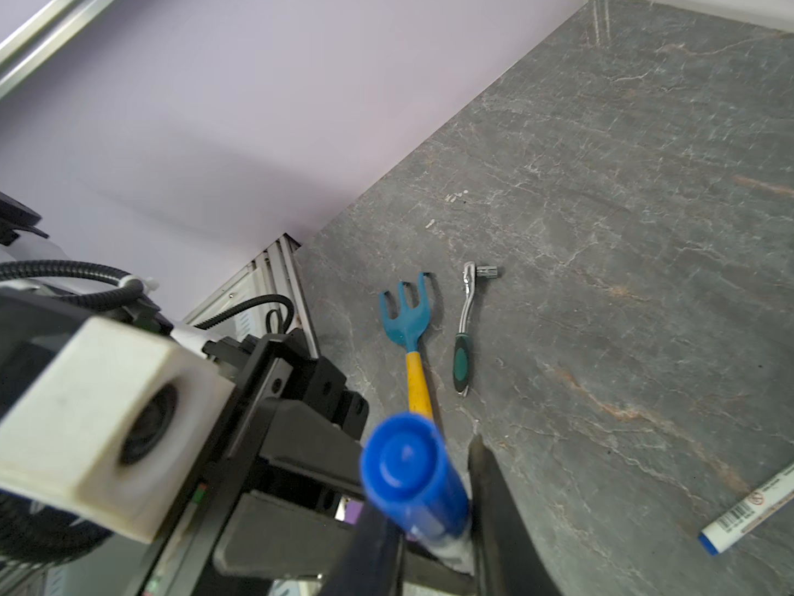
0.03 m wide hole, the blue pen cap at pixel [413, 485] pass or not Yes.
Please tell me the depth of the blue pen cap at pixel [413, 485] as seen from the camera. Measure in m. Roughly 0.056 m from the viewpoint.
